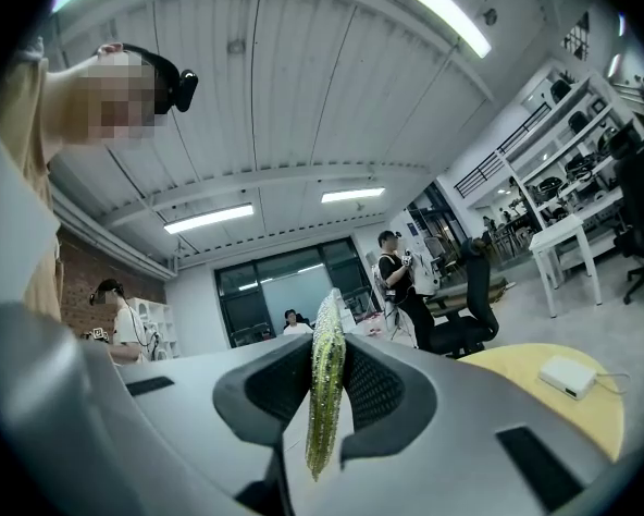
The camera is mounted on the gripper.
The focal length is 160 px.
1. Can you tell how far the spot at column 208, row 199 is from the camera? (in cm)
Approx. 229 cm
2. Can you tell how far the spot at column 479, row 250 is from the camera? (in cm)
Approx. 111 cm
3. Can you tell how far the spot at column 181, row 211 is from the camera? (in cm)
Approx. 223 cm
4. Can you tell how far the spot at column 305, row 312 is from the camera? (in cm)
Approx. 413 cm
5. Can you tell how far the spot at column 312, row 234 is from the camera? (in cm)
Approx. 439 cm
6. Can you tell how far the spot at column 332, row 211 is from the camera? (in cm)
Approx. 401 cm
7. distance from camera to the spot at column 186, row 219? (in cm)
Approx. 188 cm
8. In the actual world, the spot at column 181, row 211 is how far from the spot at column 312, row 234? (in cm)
Approx. 303 cm
